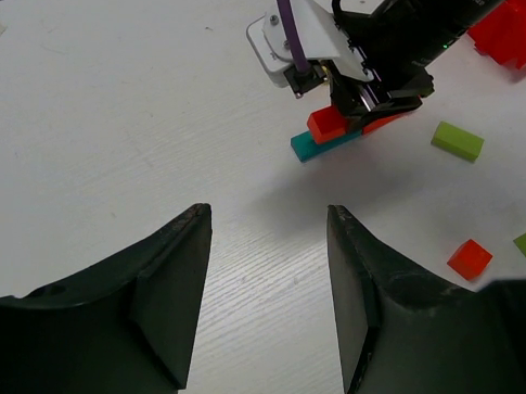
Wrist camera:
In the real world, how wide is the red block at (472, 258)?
28 millimeters

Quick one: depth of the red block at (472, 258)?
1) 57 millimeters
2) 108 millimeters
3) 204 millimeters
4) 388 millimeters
4)

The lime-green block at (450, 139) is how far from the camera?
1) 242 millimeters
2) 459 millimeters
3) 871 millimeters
2)

